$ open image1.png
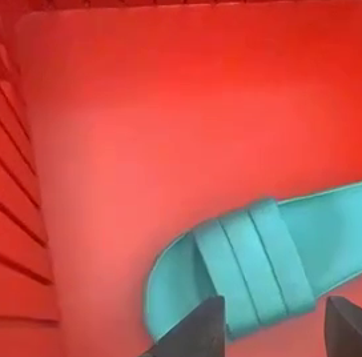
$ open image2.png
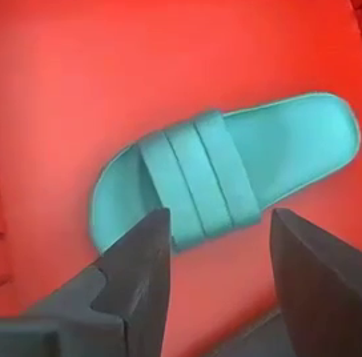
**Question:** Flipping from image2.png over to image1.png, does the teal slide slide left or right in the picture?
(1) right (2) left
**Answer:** (1)

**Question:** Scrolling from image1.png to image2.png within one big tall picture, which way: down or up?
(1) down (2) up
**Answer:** (1)

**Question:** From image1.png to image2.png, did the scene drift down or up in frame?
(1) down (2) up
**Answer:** (2)

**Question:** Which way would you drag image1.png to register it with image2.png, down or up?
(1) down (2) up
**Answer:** (2)

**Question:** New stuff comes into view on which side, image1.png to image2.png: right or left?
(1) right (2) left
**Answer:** (1)

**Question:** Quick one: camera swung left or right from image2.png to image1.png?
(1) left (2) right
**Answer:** (1)

